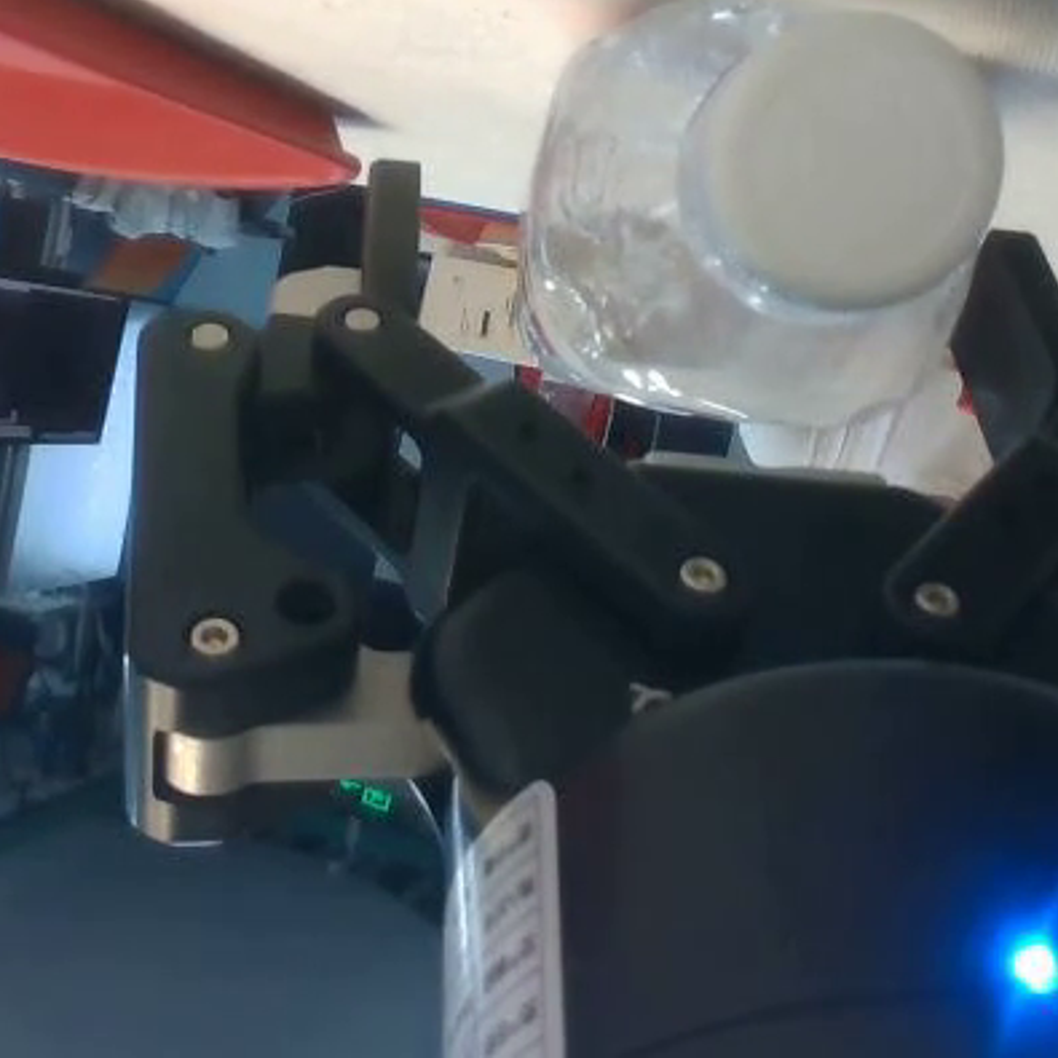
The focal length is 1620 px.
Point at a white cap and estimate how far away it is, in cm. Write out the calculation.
Pixel: (850, 145)
Opposite edges: (695, 160), (1000, 160)
Size in pixels = 1000 - 695 = 305 px
True size ~ 3.2 cm
Distance from the camera = focal length * true size / size in pixels = 1620 * 3.2 / 305 = 17.0 cm
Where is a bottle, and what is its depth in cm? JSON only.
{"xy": [764, 188], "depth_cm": 17.4}
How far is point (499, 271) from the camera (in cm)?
157.8
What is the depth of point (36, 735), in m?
4.53
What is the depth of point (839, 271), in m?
0.18
